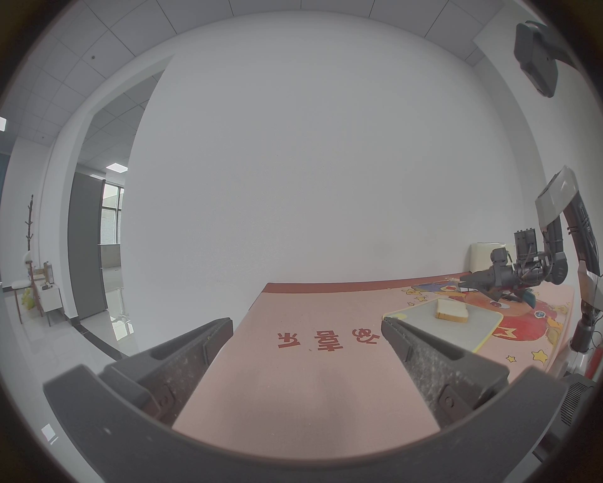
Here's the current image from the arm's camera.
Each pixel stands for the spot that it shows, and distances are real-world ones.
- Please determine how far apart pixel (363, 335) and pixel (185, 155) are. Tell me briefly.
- Estimated: 899 mm.
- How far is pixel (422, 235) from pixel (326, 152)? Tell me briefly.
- Estimated: 549 mm.
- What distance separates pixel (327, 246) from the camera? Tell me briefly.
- 618 mm from the camera.
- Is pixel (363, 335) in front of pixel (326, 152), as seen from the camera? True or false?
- True
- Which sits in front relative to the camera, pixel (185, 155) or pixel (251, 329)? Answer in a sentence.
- The closer one is pixel (251, 329).
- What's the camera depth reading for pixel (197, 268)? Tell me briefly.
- 597 mm, roughly.
